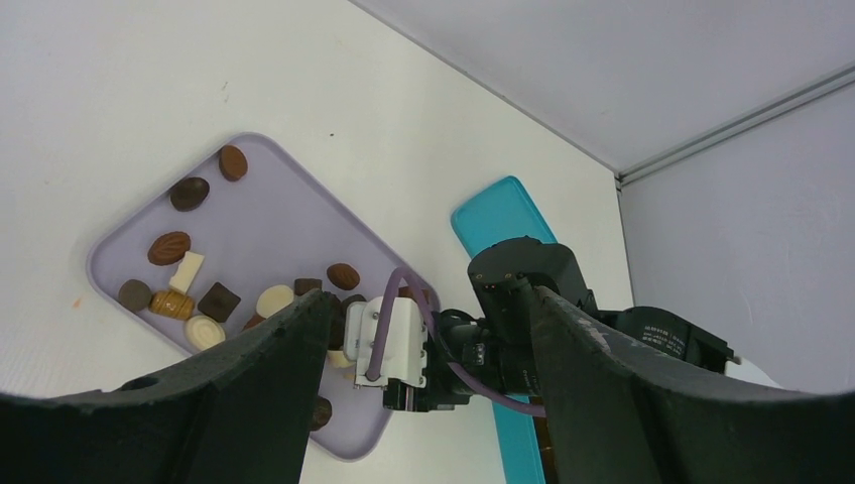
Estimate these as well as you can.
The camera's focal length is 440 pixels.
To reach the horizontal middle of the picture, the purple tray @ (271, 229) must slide right.
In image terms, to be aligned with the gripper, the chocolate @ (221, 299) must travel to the right.
